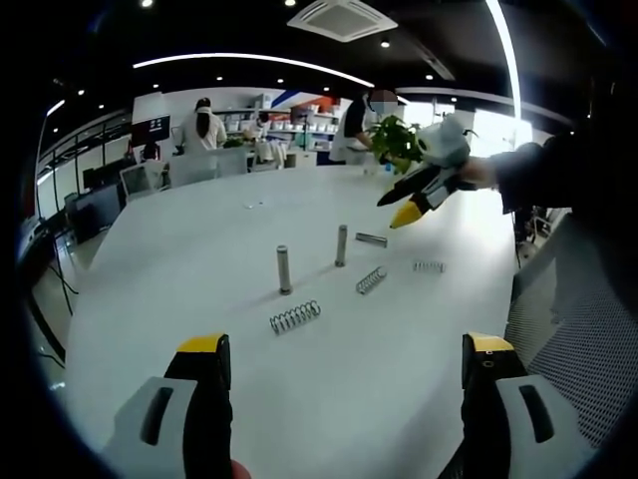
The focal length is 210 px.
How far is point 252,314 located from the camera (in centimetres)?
20.4

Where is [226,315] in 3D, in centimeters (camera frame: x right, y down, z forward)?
(-11.7, 7.5, 19.5)

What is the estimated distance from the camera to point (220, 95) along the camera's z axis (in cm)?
281.6

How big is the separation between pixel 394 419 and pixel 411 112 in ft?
16.970

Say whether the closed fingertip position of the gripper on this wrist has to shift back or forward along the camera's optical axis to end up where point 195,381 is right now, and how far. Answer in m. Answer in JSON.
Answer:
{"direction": "back", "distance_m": 0.059}

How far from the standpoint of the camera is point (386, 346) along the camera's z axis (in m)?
0.183

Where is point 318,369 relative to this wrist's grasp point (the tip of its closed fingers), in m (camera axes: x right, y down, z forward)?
(-0.018, 0.047, 0.042)

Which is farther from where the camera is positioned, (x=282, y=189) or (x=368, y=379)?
(x=282, y=189)

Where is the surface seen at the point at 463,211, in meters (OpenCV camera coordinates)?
(0.474, -0.129, 0.675)

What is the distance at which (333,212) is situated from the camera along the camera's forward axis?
52.4 cm

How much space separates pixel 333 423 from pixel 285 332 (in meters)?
0.100

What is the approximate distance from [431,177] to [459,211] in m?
0.465

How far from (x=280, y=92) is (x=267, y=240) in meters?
4.539

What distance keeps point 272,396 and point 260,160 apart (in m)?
2.551

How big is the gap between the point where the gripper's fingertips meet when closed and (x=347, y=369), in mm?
65

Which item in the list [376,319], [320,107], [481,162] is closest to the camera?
[376,319]

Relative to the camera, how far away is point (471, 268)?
322mm

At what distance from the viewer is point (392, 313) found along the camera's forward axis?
0.225 metres

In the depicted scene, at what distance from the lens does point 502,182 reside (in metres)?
0.247

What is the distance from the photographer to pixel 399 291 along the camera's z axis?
262mm

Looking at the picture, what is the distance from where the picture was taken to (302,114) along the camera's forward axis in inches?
136.85

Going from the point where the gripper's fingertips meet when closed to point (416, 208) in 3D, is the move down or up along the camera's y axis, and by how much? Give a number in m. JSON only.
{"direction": "up", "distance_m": 0.109}

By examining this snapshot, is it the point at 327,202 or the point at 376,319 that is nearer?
the point at 376,319

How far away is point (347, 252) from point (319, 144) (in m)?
4.088

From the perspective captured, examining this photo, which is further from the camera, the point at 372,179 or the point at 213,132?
the point at 213,132

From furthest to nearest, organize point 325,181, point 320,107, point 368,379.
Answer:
1. point 320,107
2. point 325,181
3. point 368,379

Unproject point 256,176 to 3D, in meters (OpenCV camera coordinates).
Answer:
(-0.410, -0.361, 0.998)
